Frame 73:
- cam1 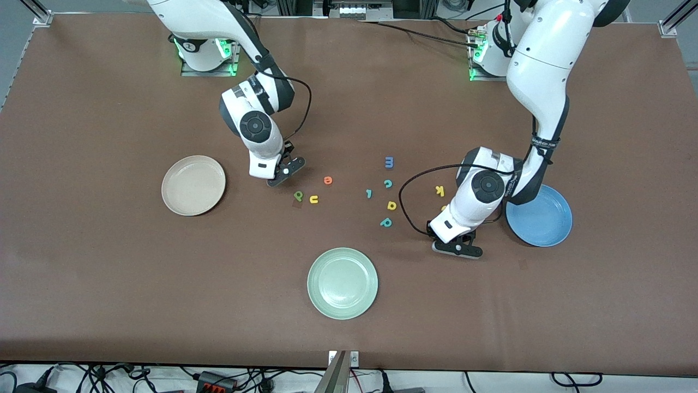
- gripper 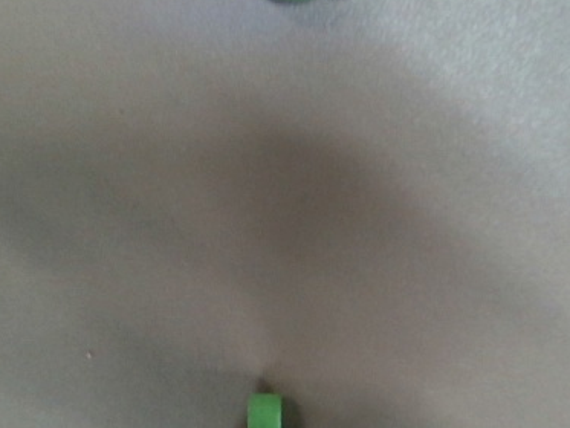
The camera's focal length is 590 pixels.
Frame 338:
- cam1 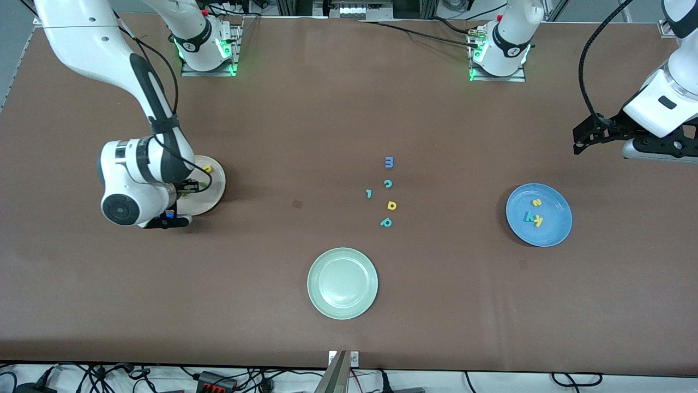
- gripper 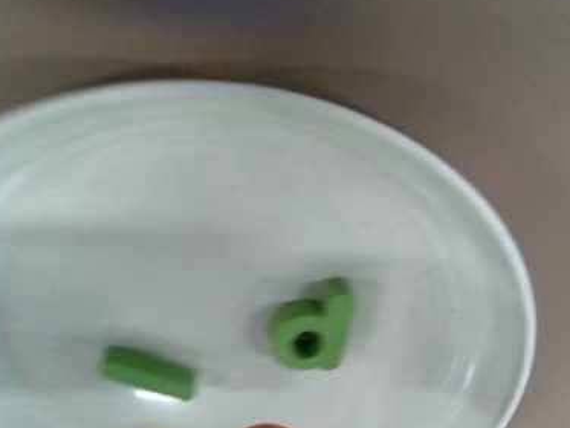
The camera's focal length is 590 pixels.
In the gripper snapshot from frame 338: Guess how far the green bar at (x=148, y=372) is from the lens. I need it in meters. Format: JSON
{"value_m": 0.190}
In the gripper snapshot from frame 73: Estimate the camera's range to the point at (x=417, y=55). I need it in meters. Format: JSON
{"value_m": 0.128}
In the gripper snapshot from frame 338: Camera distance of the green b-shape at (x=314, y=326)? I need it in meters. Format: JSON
{"value_m": 0.182}
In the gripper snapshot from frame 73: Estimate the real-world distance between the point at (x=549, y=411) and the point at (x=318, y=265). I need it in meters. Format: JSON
{"value_m": 0.071}
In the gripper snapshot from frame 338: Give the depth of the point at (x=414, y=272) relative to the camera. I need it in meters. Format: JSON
{"value_m": 0.181}
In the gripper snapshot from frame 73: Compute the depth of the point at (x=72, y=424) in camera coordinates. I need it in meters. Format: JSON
{"value_m": 0.156}
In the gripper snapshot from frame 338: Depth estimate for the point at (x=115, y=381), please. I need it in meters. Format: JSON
{"value_m": 0.200}
